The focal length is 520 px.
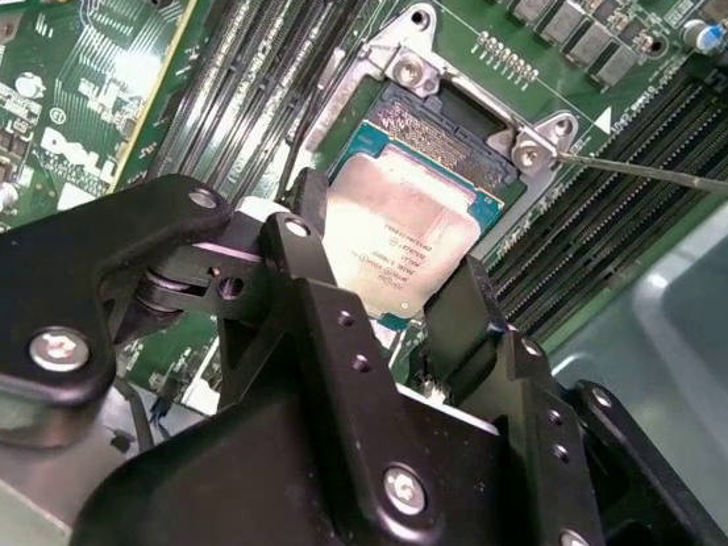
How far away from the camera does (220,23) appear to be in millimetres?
149

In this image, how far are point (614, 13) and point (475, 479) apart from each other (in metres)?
0.135

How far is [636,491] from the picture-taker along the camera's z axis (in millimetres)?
99

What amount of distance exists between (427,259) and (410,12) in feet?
0.233

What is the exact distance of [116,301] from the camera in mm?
89

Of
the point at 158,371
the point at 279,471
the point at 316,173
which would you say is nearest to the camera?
the point at 279,471

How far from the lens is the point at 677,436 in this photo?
0.153 m

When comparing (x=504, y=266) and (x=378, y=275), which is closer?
(x=378, y=275)

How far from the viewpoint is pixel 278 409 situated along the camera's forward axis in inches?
2.93

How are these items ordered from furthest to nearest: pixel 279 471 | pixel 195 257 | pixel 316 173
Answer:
1. pixel 316 173
2. pixel 195 257
3. pixel 279 471

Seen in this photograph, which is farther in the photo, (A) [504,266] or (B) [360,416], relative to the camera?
(A) [504,266]

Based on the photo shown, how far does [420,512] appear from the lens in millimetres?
63

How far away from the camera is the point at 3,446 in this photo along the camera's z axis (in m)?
0.059

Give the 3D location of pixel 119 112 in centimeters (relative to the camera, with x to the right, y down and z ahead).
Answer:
(-8.0, -5.3, 16.7)

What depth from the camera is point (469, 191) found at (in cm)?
14.9

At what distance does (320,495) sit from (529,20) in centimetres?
13.5

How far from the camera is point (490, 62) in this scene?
0.157 meters

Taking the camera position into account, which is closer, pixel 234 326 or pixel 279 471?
pixel 279 471

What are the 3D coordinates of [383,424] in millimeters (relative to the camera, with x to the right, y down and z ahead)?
(3, 21, 72)

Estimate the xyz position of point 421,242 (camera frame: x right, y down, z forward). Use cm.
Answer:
(1.6, -0.9, 15.0)

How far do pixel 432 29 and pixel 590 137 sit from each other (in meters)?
0.062

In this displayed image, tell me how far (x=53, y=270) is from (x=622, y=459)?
0.107 metres

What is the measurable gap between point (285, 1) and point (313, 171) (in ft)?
0.167
